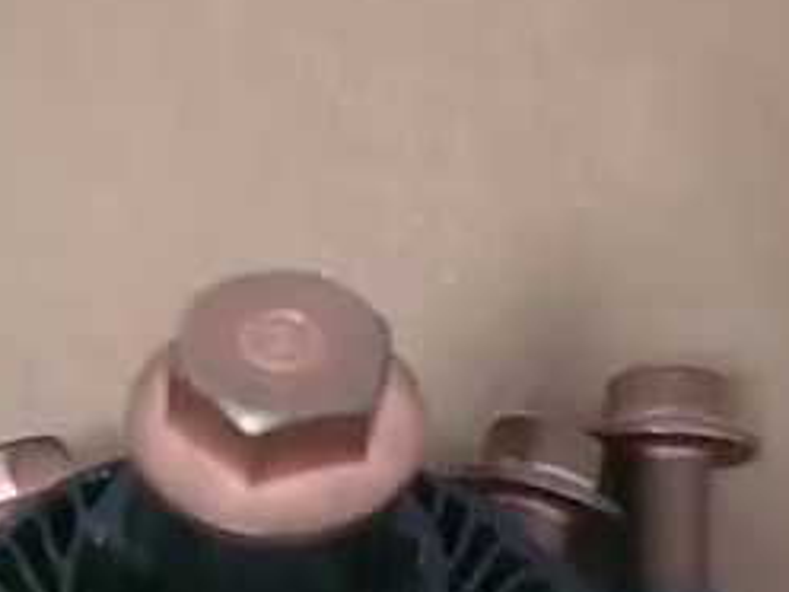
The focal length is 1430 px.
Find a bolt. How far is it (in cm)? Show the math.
Location: (672, 424)
Edge pixels: (632, 491), (751, 457)
Apparent size = √((751 - 632)² + (491 - 457)²) = 124 px
True size ≈ 1.6 cm
Depth = focal length × true size / apparent size = 1430 × 1.6 / 124 = 18.5 cm
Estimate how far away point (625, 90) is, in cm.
21.0
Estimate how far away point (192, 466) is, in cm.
10.7
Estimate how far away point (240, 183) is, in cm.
19.8
